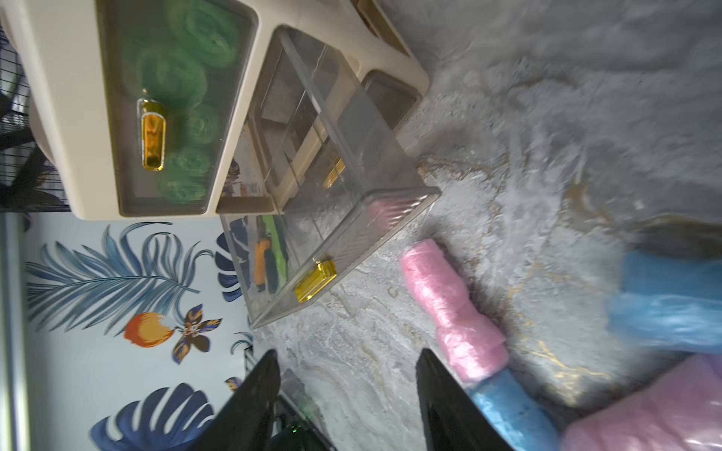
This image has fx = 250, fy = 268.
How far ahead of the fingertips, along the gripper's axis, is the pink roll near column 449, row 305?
Around 3.5 in

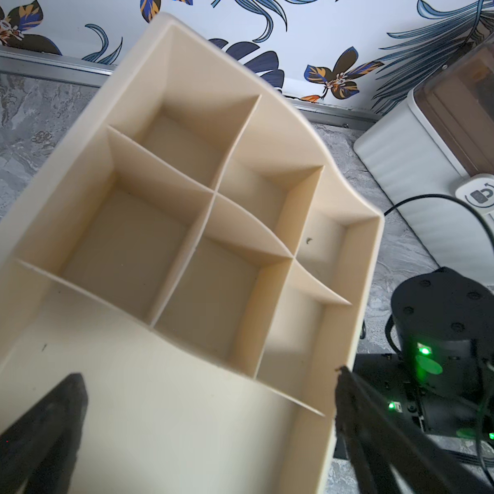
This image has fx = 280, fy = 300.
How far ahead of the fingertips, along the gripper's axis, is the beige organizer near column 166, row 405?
Around 0.9 in

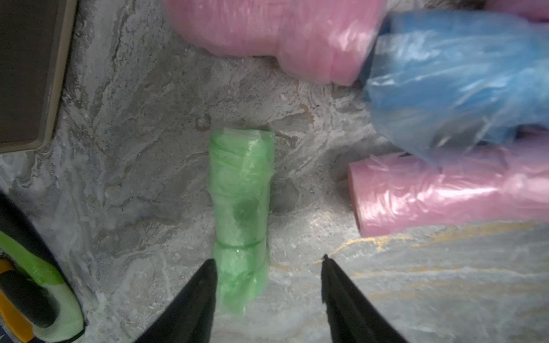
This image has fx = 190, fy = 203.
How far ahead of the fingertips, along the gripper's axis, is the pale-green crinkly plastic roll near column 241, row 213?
Around 1.1 in

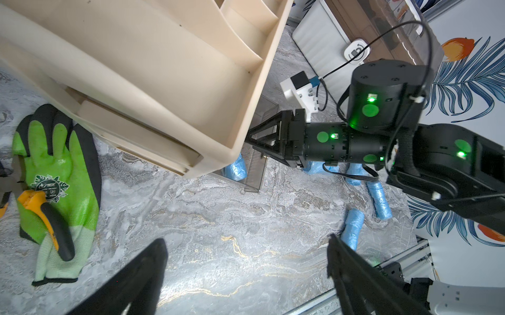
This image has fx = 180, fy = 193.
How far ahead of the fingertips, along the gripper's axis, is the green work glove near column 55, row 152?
Around 6.7 in

